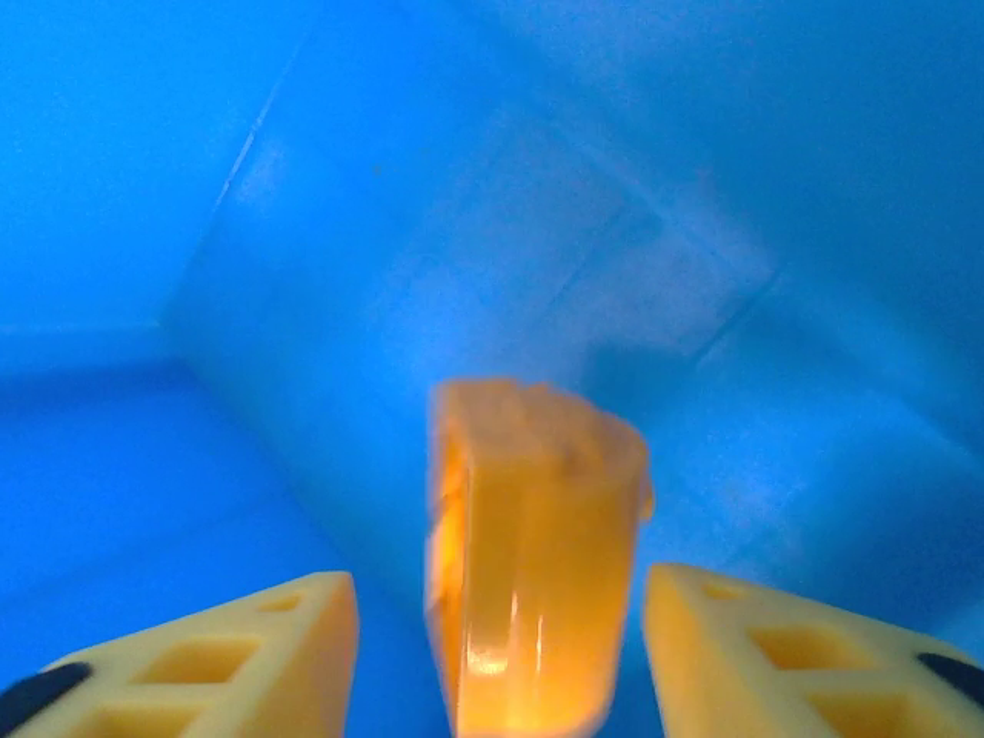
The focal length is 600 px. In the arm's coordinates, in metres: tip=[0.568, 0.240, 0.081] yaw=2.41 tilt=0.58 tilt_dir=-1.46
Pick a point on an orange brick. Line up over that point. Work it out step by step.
Orange brick: pixel (538, 538)
Going straight down, the gripper lands at: (500, 596)
Gap right in the picture ≈ 0.006 m
Gap up in the picture ≈ 0.011 m
Picture right, in the arm's axes = (cos(yaw), sin(yaw)) = (cos(2.41), sin(2.41)) = (-0.744, 0.668)
Picture up, in the arm's axes = (-sin(yaw), cos(yaw)) = (-0.668, -0.744)
Move = gap right × picture right + gap up × picture up = 0.006 × (-0.744, 0.668) + 0.011 × (-0.668, -0.744) = (-0.012, -0.004) m
Target = tip + move = (0.568, 0.240) + (-0.012, -0.004) = (0.556, 0.236) m
Distance to move = √((-0.012)² + (-0.004)²) = 0.013 m
Lined up before the move (within 0.02 m)? 0.013 < 0.02, so yes
